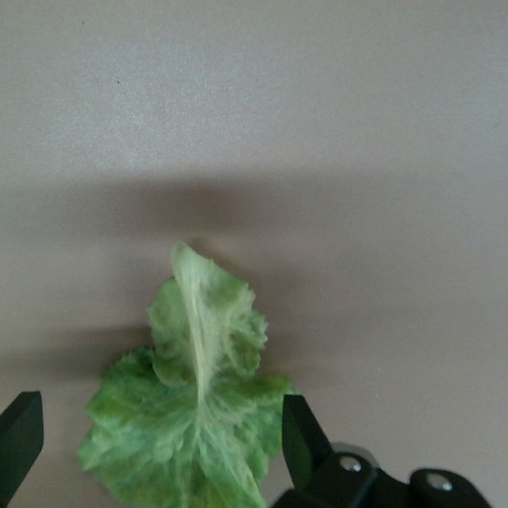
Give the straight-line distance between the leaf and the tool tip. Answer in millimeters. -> 67 millimeters.
